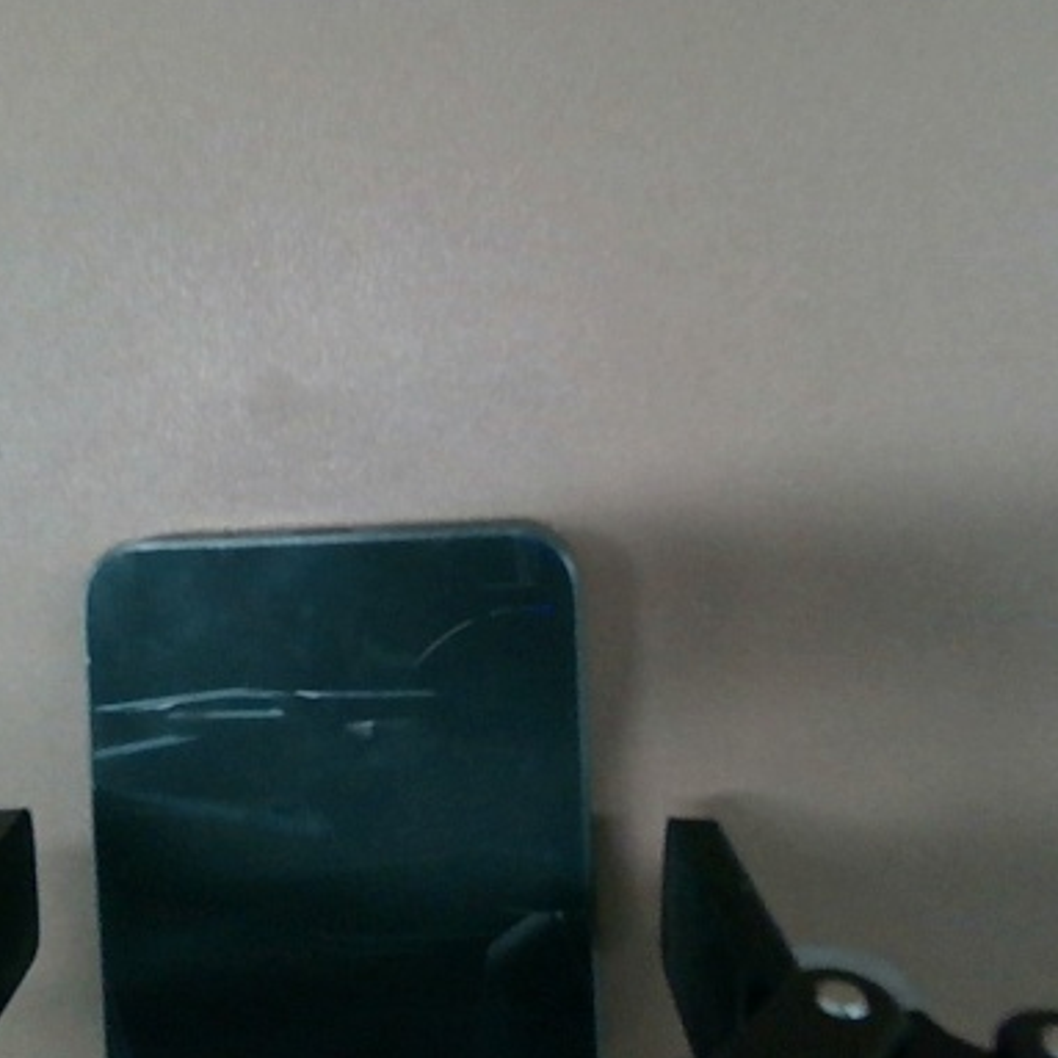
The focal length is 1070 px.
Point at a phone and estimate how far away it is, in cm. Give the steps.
Position in the image: (346, 879)
Opposite edges: (94, 833), (586, 817)
Span in pixels = sqrt((586 - 94)^2 + (833 - 817)^2) = 492 px
True span: about 7.3 cm
Depth = focal length * true span / span in pixels = 1070 * 7.3 / 492 = 15.9 cm
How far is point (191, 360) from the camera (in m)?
0.172
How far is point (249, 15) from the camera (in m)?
0.172
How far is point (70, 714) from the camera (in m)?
0.174
